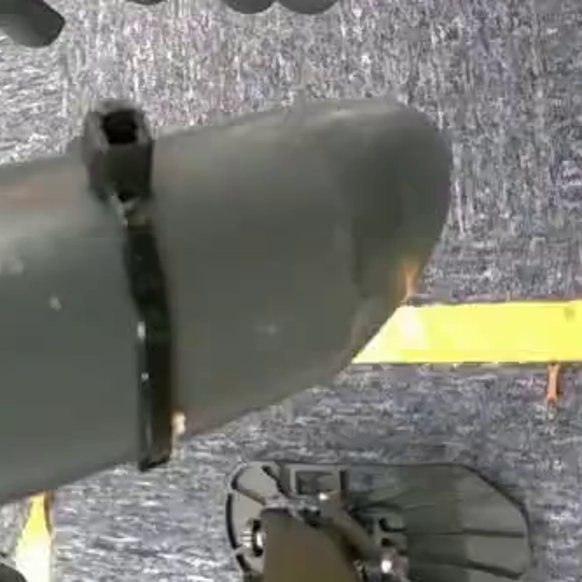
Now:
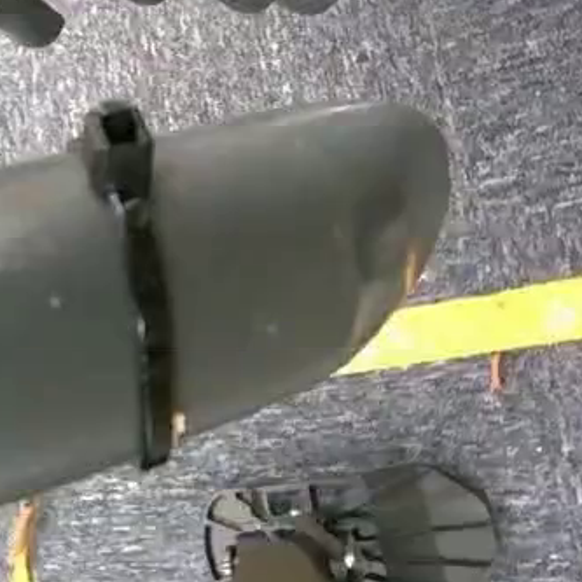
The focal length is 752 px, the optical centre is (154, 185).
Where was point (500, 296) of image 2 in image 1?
[570, 304]
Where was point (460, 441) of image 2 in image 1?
[504, 447]
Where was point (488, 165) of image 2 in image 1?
[575, 165]
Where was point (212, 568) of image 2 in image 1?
[230, 536]
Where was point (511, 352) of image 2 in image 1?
[572, 364]
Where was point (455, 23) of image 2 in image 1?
[559, 8]
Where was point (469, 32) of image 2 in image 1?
[574, 19]
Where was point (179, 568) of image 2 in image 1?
[196, 530]
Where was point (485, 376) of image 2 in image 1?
[540, 385]
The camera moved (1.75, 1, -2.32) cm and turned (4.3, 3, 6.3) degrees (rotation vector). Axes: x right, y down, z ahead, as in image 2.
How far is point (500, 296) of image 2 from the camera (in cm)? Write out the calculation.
Match in image 1: (570, 304)
Lens distortion: small
Without the rotation = (570, 304) rotated by (-4.3, -3, -6.3) degrees = (538, 315)
Disparity in x = 538 − 500 = 38 px
Pixels from centre = 538 − 154 = 384 px
Depth = (focal length × move right − pixels from centre × move ahead) / disparity = (752 × 1.75 − 384 × (-2.32)) / 38 = (1316 − (-890.88)) / 38 = 2206.88 / 38 = 58.1 cm
